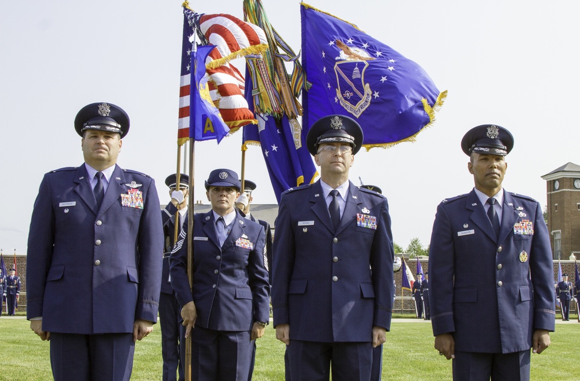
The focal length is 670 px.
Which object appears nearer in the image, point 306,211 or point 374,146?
point 306,211

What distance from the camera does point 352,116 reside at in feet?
29.6

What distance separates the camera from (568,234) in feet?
204

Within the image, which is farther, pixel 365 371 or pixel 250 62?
pixel 250 62

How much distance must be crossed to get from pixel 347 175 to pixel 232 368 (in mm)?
2057

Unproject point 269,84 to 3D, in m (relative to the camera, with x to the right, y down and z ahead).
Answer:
(-0.29, -1.52, 9.57)

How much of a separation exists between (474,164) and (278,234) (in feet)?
5.01

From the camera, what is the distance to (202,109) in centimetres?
683

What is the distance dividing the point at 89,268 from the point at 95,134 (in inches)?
36.0

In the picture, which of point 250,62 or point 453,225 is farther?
point 250,62

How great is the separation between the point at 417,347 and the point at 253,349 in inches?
282

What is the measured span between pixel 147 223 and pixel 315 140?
1324mm

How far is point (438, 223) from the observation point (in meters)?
4.82

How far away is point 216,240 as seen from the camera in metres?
5.89

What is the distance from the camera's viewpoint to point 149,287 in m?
4.48

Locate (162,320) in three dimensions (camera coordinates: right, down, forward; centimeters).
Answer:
(-143, 146, 749)

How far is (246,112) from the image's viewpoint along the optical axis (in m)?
7.37

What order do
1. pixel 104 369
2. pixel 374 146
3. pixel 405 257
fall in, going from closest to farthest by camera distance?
pixel 104 369, pixel 374 146, pixel 405 257

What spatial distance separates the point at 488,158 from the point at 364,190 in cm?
92

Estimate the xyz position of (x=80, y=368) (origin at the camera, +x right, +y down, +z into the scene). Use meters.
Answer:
(-1.31, 1.12, 4.18)

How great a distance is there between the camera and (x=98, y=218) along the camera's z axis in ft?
14.4

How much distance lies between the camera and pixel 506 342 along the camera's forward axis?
4426 millimetres

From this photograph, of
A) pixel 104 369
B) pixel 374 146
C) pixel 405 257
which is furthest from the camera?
pixel 405 257
